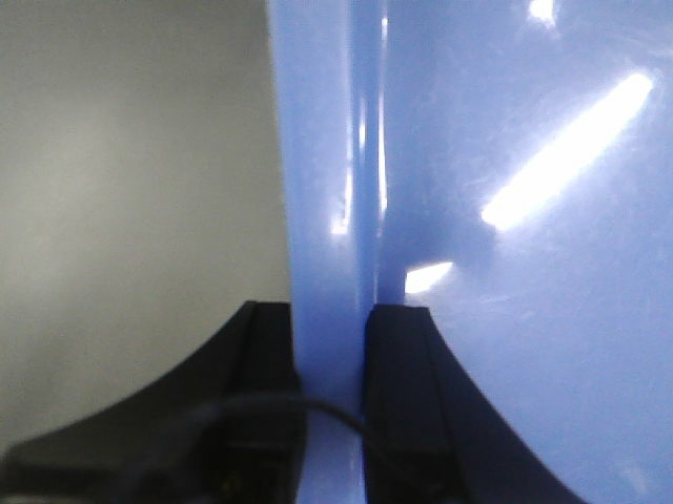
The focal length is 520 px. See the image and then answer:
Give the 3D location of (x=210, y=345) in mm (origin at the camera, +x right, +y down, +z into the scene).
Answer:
(-20, 21, 91)

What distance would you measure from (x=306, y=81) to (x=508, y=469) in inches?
2.47

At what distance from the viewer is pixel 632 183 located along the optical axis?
136mm

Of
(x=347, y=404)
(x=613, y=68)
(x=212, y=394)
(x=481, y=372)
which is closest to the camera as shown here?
(x=212, y=394)

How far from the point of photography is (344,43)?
3.37 inches

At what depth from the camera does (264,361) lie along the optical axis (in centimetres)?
8.9

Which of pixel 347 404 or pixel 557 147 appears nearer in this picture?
pixel 347 404

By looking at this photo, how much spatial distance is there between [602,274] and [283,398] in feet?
0.340

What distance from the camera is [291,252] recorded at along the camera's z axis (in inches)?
3.65

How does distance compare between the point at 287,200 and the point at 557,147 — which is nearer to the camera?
the point at 287,200

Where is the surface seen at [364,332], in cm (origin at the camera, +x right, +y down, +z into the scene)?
(0.8, 2.0, 10.0)

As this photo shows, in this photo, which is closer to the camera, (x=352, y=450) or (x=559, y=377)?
(x=352, y=450)

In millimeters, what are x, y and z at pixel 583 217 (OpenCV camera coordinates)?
(69, -3, 139)

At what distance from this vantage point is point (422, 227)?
0.469ft

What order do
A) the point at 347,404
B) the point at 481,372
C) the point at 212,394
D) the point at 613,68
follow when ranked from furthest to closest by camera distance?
the point at 481,372
the point at 613,68
the point at 347,404
the point at 212,394

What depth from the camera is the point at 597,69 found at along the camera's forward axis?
0.419 feet

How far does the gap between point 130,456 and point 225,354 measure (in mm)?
29

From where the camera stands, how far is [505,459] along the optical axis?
0.217ft

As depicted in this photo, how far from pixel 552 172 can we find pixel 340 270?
0.073 meters

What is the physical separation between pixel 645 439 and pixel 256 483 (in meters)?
0.139

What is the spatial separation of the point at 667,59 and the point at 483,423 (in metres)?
0.105

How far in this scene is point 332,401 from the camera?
94 millimetres

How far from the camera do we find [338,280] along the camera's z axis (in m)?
0.094
